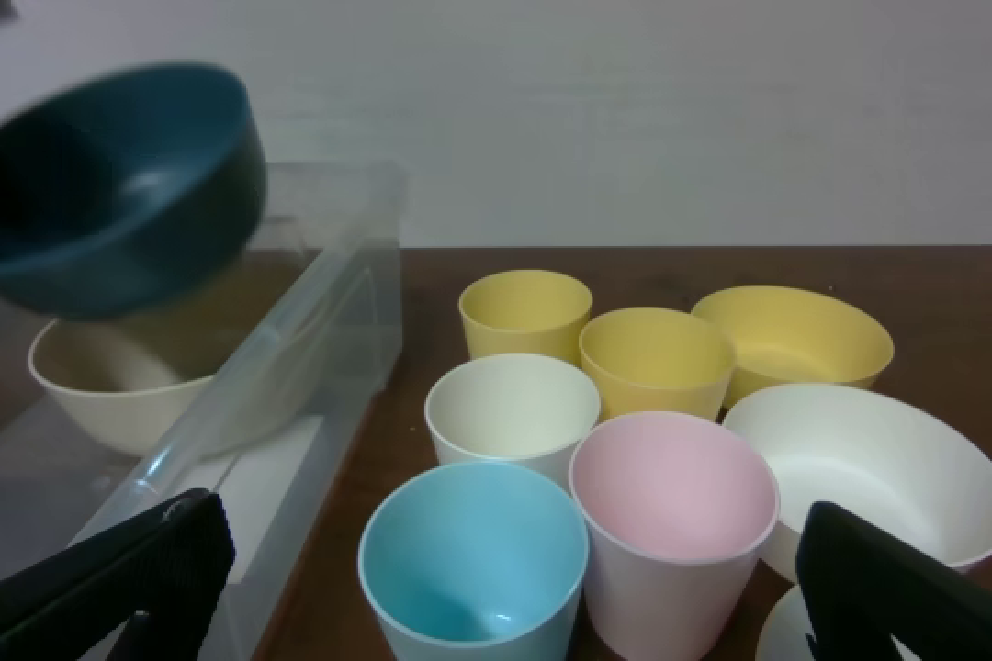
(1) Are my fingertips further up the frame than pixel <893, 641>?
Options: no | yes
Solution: yes
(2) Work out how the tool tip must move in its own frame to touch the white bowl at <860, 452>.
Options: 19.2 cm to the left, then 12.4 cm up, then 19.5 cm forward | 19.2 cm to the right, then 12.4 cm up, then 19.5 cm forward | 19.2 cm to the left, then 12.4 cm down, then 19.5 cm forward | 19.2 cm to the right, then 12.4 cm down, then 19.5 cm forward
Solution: 19.2 cm to the right, then 12.4 cm down, then 19.5 cm forward
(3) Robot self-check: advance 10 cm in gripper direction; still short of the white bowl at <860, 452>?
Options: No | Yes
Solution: Yes
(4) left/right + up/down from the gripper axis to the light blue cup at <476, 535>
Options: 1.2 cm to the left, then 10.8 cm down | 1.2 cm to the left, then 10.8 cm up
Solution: 1.2 cm to the left, then 10.8 cm down
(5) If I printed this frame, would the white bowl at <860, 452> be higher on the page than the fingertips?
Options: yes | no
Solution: yes
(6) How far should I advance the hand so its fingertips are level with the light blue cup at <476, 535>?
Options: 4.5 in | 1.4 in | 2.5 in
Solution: 4.5 in
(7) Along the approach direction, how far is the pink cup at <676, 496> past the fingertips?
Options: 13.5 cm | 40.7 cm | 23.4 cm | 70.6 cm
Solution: 13.5 cm
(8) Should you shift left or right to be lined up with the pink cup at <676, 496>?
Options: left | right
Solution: right
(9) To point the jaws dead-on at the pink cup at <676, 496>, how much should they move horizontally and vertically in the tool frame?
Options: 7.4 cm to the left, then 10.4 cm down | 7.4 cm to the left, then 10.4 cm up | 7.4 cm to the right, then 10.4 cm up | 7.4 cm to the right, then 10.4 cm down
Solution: 7.4 cm to the right, then 10.4 cm down
